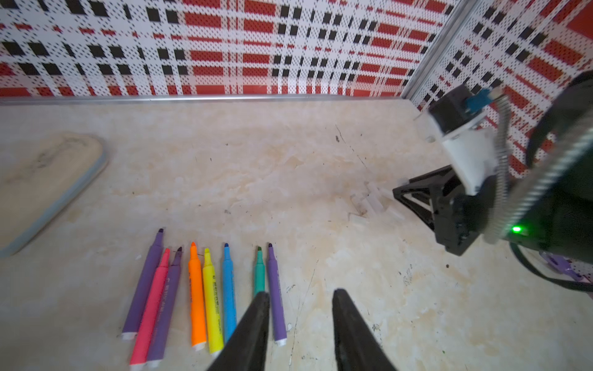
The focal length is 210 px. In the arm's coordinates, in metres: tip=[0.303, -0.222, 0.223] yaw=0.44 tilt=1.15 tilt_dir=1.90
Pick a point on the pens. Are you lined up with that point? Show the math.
Pens: at (196, 289)
Where the gripper would land, going straight down: (260, 338)
Gap right in the picture ≈ -0.087 m
Gap up in the picture ≈ 0.045 m
Picture right, in the arm's axes = (cos(yaw), sin(yaw)) = (cos(0.44), sin(0.44)) = (0.905, 0.426)
Picture up, in the arm's axes = (-sin(yaw), cos(yaw)) = (-0.426, 0.905)
Move = gap right * picture right + gap up * picture up = -0.087 * (0.905, 0.426) + 0.045 * (-0.426, 0.905) = (-0.098, 0.004) m
Target = tip + move = (0.303, -0.222) + (-0.098, 0.004) = (0.205, -0.218) m
Length of the move = sqrt((-0.098)^2 + 0.004^2) = 0.098 m
Lined up (within 0.02 m)? 0.098 >= 0.02, so no
